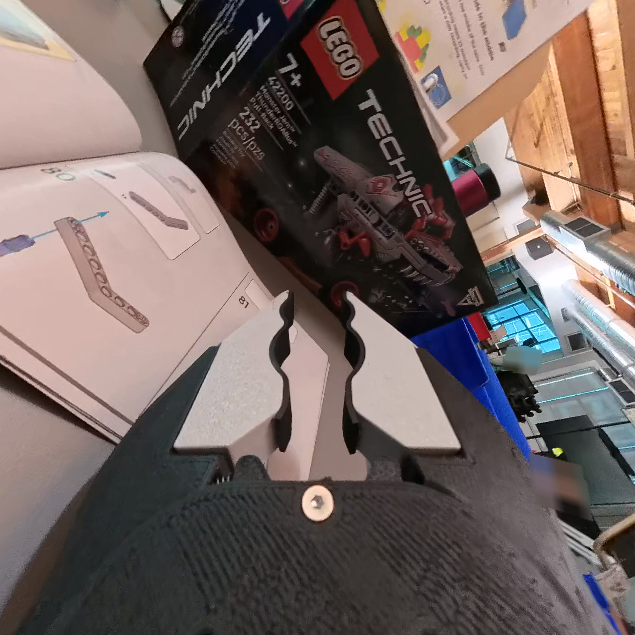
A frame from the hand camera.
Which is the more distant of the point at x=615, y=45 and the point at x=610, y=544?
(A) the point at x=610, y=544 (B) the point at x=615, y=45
(B) the point at x=615, y=45

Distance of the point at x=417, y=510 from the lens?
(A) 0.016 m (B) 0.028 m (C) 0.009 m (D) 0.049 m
(D) 0.049 m

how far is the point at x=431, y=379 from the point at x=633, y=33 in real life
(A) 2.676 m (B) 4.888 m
(B) 4.888 m

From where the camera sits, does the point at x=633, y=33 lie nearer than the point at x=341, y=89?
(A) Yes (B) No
(B) No

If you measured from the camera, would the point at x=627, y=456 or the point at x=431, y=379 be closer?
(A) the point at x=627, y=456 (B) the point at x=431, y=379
(B) the point at x=431, y=379

